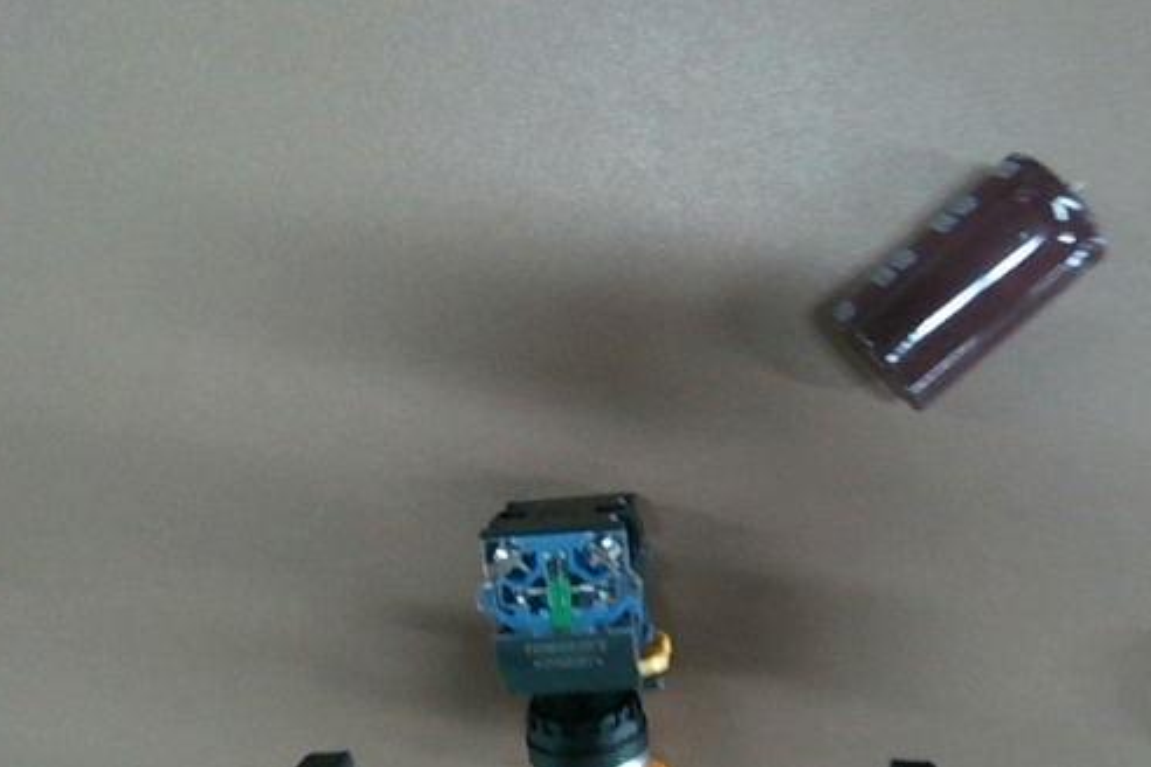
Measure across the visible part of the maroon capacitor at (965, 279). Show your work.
Real size ≈ 3.0 cm
Edge pixels: (919, 224), (1011, 334)
Size in pixels = sqrt((1011 - 919)^2 + (334 - 224)^2) = 143 px
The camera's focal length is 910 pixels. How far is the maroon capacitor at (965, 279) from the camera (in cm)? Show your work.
Distance from the camera = focal length * real size / size in pixels = 910 * 3.0 / 143 = 19.1 cm
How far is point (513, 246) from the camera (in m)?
0.207
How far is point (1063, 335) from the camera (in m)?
0.211
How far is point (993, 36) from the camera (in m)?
0.195
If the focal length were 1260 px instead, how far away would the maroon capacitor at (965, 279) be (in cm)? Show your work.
Distance from the camera = focal length * real size / size in pixels = 1260 * 3.0 / 143 = 26.4 cm
